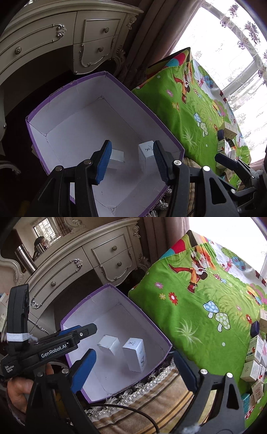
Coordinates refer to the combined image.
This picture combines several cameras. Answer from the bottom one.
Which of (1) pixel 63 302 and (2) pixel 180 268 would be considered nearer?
(2) pixel 180 268

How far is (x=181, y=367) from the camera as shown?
3.03 inches

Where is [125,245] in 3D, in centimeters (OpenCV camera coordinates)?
(-6.0, -44.0, 48.5)

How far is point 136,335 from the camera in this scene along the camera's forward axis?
12.58 inches

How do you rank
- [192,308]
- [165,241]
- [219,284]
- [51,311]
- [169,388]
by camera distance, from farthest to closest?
[51,311] > [165,241] > [219,284] > [192,308] > [169,388]

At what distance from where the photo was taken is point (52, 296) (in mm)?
415

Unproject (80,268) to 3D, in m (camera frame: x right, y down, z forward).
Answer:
(-0.283, -0.269, 0.427)

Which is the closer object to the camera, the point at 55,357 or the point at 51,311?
the point at 55,357

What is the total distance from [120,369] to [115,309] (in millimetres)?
237

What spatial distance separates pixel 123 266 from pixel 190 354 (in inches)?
23.37

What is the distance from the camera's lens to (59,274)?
1.221 feet

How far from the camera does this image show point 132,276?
0.84 metres

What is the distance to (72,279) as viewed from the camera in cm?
44.1

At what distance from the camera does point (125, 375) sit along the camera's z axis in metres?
0.28

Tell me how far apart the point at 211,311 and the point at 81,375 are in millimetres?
297

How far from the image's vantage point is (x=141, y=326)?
0.33 m

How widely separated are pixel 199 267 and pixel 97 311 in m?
0.44
